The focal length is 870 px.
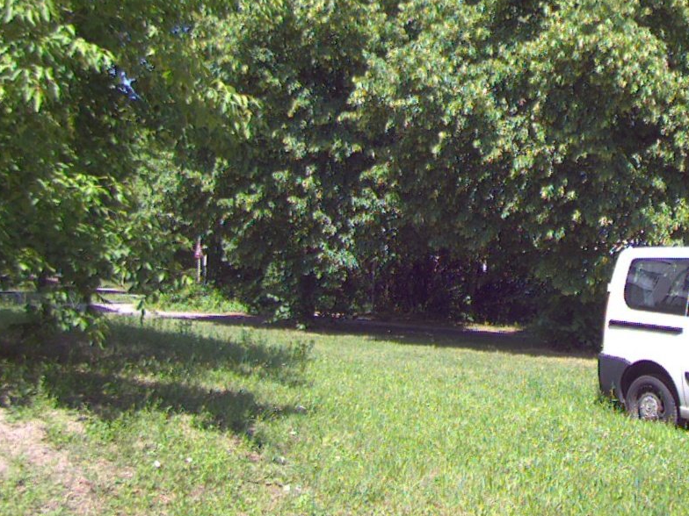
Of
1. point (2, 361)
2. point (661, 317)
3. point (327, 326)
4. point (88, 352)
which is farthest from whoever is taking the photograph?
point (327, 326)

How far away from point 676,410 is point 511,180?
28.2ft

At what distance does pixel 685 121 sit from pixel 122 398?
12.8 meters

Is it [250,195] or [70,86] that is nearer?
[70,86]

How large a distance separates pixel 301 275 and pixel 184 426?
17625 mm

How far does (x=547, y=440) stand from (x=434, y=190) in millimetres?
12143

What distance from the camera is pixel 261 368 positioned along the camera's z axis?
26.1ft

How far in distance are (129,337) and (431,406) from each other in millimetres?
3122

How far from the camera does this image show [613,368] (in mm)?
8952

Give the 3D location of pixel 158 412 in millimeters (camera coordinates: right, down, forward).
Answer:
(-1162, 939, 5519)

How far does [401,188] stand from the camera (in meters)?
20.9

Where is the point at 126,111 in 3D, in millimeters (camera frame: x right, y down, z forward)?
(-1902, -1230, 7811)

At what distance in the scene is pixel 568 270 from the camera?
53.9 ft

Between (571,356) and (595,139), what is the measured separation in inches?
149

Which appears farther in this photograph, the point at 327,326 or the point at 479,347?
the point at 327,326

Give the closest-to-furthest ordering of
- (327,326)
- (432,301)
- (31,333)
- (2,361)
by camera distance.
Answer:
(2,361) → (31,333) → (327,326) → (432,301)

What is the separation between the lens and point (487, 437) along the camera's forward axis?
254 inches

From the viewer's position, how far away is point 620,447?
250 inches

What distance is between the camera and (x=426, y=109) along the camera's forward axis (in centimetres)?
1653

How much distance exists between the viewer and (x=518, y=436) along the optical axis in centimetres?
653

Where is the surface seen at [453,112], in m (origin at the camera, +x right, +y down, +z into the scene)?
(2.08, -2.62, 16.27)

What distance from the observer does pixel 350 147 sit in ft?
67.6
